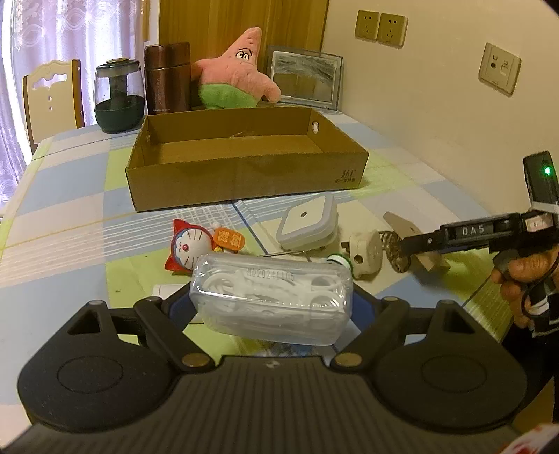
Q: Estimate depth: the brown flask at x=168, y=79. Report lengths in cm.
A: 47.5
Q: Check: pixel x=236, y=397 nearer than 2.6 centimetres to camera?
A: No
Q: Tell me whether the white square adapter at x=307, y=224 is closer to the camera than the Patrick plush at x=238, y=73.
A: Yes
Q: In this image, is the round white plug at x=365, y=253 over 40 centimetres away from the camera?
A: No
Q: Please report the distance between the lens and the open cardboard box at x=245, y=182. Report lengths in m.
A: 0.327
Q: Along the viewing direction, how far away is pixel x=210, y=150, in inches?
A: 17.6
